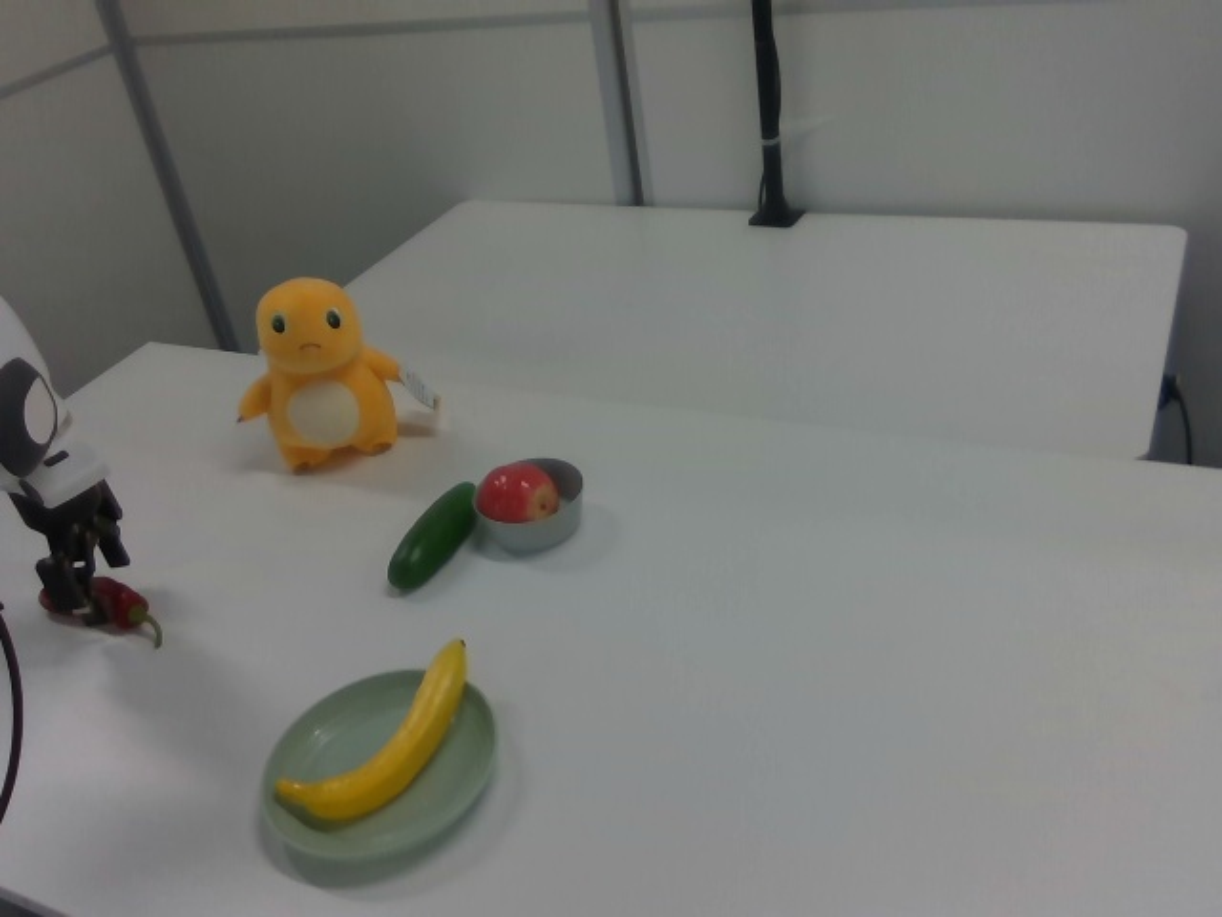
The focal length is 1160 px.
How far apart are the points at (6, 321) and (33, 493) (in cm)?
15.7
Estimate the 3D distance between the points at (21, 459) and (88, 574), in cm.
21.1
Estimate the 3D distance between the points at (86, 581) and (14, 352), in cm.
25.2
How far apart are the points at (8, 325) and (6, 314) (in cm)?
1.1
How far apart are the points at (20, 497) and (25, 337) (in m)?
0.16
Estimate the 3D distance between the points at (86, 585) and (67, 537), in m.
0.05
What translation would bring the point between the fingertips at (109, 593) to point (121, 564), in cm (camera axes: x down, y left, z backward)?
-2.7, 0.2, -3.2
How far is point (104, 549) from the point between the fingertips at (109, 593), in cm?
5.0
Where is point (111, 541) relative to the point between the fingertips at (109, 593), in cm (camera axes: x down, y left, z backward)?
-5.3, 0.3, -1.2
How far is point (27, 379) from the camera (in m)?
0.99
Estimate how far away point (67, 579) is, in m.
1.11
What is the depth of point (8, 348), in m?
1.00
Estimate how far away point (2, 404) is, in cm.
94.9
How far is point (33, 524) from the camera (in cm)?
111.0
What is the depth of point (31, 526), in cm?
111.3
